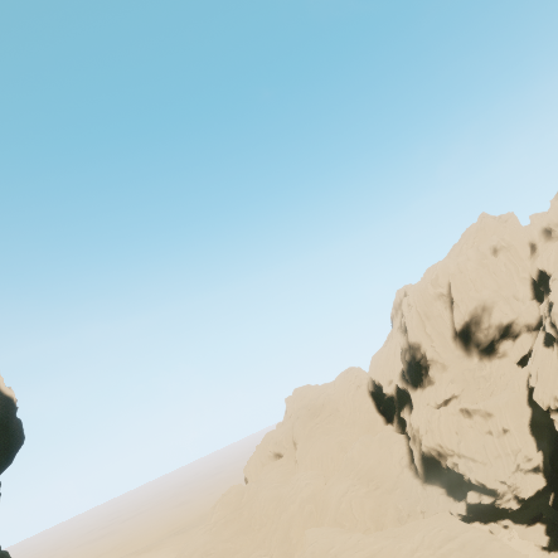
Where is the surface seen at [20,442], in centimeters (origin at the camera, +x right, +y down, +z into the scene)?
(-2347, 1494, 4222)

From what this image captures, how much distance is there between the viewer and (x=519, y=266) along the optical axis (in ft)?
236

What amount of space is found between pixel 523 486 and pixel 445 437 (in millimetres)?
11974

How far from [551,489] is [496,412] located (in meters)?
12.0

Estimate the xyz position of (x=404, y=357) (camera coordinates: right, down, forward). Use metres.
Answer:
(24.41, 14.65, 75.54)

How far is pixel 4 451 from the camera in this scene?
3933 centimetres

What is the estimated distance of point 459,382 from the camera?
6677cm

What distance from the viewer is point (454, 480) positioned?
65943 millimetres

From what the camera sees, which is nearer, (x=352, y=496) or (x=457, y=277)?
(x=457, y=277)

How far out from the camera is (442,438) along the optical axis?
63635mm

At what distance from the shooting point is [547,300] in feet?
210

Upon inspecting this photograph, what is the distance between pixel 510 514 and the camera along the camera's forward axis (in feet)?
198

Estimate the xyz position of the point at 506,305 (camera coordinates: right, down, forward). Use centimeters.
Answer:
(4028, 460, 6679)

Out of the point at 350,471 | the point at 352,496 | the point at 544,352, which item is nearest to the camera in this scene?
the point at 544,352

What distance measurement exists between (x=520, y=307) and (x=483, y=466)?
27307 millimetres

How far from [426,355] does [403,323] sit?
7.95m

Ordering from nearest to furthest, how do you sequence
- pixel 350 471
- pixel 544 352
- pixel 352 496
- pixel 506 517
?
pixel 544 352
pixel 506 517
pixel 352 496
pixel 350 471

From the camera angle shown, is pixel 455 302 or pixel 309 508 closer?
pixel 455 302

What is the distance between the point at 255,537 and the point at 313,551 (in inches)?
1314

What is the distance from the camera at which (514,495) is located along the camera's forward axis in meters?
57.9

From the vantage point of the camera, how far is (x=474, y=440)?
200 ft

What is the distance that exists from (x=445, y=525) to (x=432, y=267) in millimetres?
39144

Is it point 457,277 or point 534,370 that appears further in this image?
point 457,277
